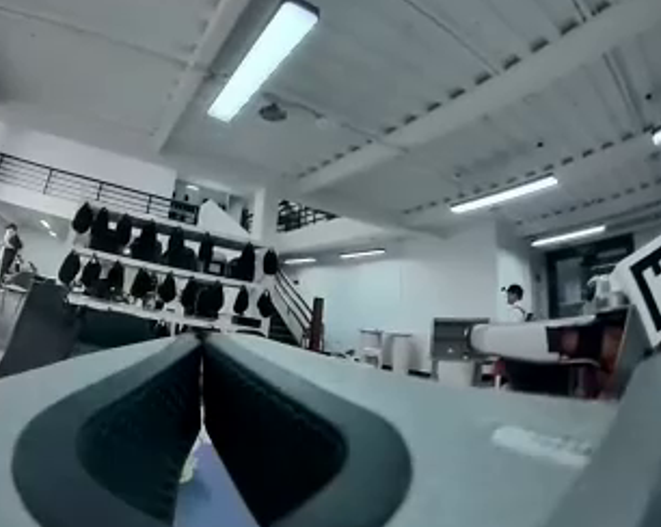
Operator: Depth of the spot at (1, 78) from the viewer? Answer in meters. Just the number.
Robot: 1.666
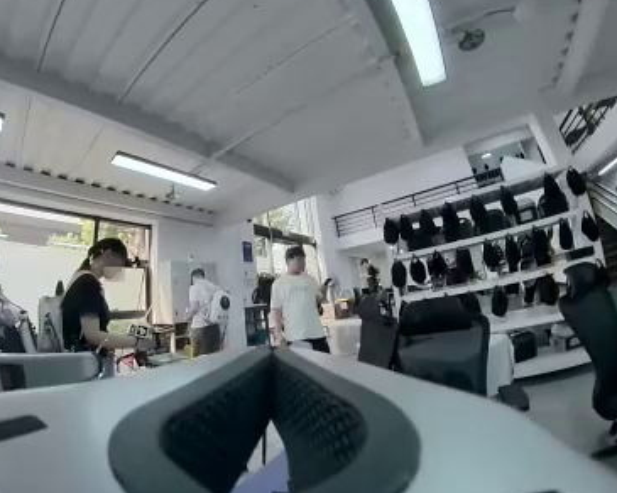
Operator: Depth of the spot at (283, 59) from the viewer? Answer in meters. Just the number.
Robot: 1.653
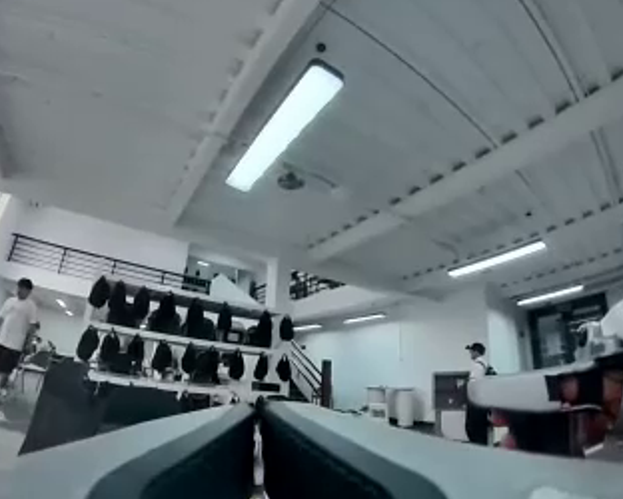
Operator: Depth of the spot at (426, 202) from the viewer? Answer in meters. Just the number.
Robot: 2.856
